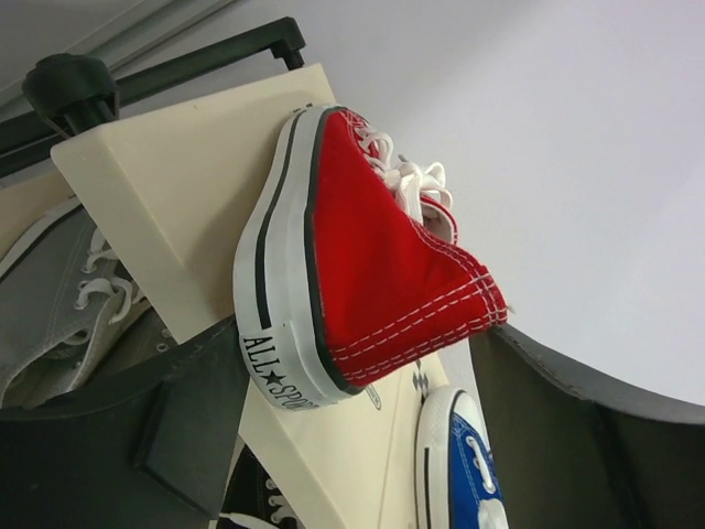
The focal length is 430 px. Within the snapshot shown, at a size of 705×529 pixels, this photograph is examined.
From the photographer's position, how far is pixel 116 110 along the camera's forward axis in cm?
14.8

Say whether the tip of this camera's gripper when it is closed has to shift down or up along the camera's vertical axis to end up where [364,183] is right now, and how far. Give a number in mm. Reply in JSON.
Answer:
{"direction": "up", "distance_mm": 49}

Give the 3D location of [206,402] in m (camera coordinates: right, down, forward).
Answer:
(-0.037, 0.033, 0.104)

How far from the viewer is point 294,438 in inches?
7.24

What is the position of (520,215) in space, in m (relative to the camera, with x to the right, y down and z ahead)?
(0.146, -0.045, 0.386)

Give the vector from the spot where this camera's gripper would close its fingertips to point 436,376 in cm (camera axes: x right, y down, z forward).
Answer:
(7.7, 9.1, 27.8)

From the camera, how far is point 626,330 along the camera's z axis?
406 millimetres

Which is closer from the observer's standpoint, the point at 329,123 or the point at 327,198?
the point at 327,198

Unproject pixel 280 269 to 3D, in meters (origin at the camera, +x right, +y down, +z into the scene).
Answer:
(-0.024, 0.001, 0.133)

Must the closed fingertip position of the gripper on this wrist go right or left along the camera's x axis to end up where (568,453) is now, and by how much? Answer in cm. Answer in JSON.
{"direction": "right", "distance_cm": 3.7}

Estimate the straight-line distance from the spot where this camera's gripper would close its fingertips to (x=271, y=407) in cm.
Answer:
5.9

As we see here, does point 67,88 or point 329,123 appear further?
point 329,123

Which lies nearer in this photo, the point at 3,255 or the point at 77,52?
the point at 3,255

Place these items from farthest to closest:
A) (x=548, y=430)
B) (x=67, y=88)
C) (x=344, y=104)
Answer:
1. (x=344, y=104)
2. (x=67, y=88)
3. (x=548, y=430)

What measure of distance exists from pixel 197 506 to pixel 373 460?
169 mm

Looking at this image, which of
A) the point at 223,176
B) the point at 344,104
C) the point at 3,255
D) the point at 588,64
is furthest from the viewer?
the point at 344,104

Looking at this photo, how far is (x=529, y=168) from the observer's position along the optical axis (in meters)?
0.37

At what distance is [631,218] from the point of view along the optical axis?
0.36 m

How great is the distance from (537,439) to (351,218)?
0.09 metres

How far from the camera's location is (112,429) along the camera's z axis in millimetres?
66

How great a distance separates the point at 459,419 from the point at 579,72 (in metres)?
0.29

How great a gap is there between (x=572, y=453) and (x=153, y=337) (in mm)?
310

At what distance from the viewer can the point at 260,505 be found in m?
0.38

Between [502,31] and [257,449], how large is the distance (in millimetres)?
337

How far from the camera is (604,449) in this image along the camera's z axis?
65mm

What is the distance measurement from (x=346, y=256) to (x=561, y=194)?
0.30 meters

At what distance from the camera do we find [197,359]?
0.10 m
